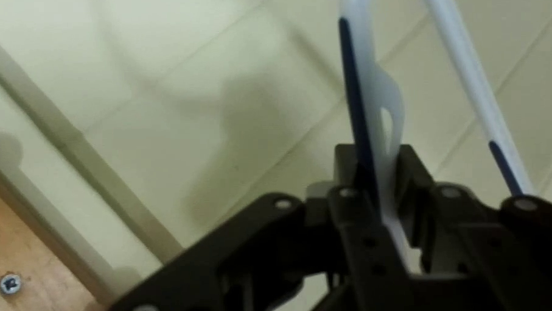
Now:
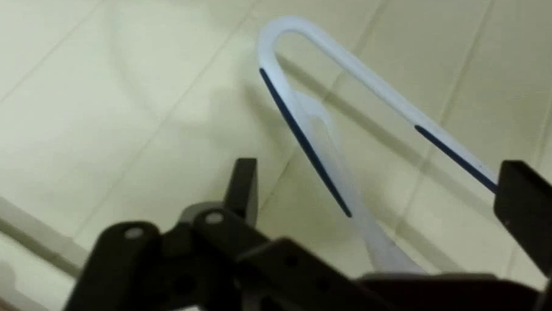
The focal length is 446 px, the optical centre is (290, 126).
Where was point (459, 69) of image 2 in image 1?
[492, 87]
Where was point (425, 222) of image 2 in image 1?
hidden
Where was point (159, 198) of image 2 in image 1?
[180, 120]
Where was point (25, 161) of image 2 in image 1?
[54, 37]
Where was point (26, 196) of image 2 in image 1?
[47, 75]
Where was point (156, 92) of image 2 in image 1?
[204, 11]
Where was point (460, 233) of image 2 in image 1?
hidden
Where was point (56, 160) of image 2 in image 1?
[87, 47]
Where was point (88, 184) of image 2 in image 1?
[113, 83]
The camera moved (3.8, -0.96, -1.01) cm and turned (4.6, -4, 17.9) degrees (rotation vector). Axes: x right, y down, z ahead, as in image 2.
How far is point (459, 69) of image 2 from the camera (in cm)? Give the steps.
In image 1: (492, 87)
Lens distortion: small
Corrected for the turn = (492, 87) rotated by (-4.6, 4, -17.9) degrees = (511, 55)
Shift in x = 511 - 459 = 52 px
Pixels from centre = 511 - 290 = 221 px
Depth = (focal length * move right - pixels from centre * move ahead) / shift = (446 * 3.8 - 221 * (-1.01)) / 52 = (1694.8 - (-223.21)) / 52 = 1918.01 / 52 = 36.9 cm
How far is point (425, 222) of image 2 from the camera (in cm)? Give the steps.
In image 1: hidden, so can't triangulate
Depth by eye: about 30.7 cm
